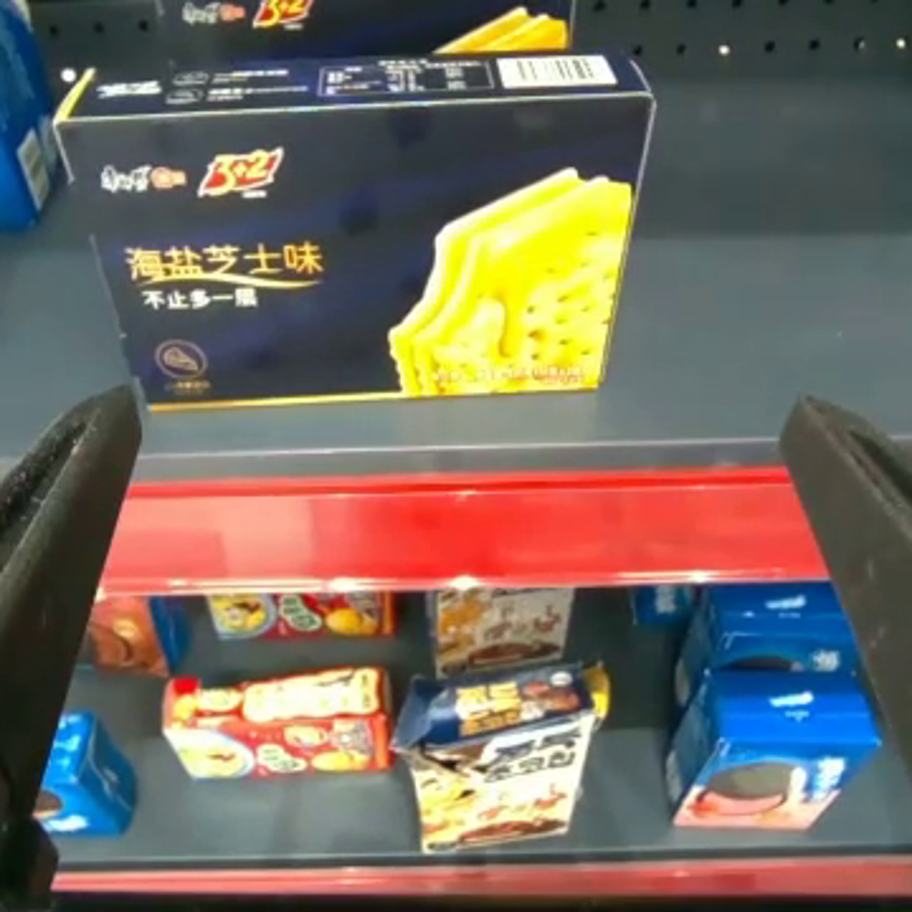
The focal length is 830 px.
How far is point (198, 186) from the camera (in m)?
0.239
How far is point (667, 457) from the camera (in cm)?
27.9
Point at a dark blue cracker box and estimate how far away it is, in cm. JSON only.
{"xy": [373, 241], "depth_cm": 25.1}
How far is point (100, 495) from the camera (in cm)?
11.1
